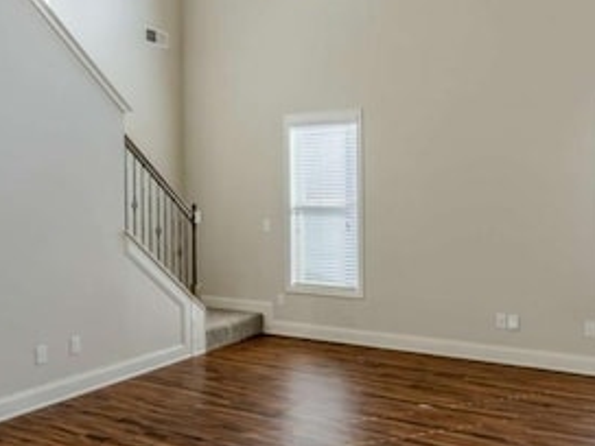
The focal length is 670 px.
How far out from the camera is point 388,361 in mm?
5903

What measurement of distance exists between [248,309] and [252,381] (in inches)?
76.1

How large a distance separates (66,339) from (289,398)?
1.66 meters

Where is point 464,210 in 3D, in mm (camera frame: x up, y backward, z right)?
(112, -6002, 1455)

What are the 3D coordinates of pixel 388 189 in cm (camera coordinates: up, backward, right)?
(32, -636, 84)

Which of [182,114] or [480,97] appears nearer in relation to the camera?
[480,97]

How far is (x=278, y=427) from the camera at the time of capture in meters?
4.23

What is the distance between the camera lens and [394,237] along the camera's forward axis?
20.8ft

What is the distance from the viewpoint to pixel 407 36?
6.20 m

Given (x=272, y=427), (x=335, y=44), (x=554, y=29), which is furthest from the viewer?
(x=335, y=44)

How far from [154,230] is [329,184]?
1870mm

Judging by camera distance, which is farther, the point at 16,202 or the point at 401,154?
the point at 401,154

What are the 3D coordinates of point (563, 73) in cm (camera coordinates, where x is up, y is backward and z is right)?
(122, -554, 214)

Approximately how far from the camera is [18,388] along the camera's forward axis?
4.45m

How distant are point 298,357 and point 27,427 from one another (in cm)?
251

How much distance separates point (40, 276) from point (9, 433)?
1045mm

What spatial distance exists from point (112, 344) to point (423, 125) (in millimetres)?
3317

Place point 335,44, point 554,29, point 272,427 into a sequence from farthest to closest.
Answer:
point 335,44 → point 554,29 → point 272,427

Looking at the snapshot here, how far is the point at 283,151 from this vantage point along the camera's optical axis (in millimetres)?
6909

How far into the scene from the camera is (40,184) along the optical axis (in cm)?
455

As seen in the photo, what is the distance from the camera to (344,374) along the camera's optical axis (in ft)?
17.9

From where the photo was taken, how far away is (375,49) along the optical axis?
20.9 feet

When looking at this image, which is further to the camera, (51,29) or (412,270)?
(412,270)
